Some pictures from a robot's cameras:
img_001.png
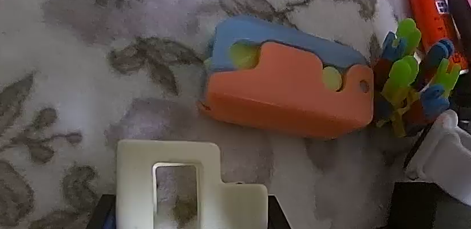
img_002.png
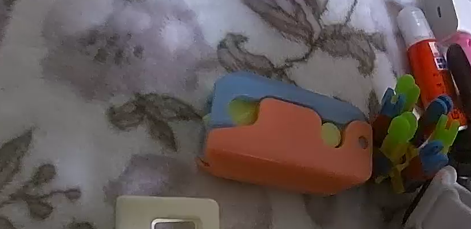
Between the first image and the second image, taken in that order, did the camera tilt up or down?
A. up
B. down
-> A. up
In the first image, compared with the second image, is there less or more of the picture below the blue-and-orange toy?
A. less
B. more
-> B. more
